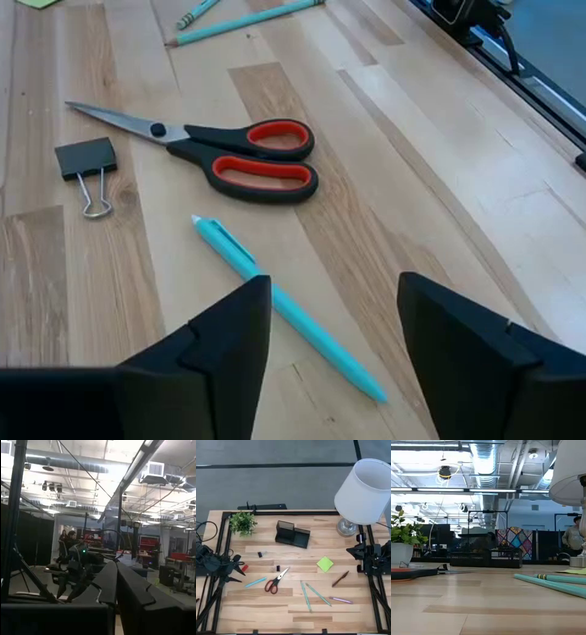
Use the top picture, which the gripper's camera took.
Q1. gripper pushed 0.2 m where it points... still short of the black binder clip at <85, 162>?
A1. Nope.

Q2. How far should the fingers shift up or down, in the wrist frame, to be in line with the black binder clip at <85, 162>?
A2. Up by 0.007 m.

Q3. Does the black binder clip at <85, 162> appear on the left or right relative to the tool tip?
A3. Left.

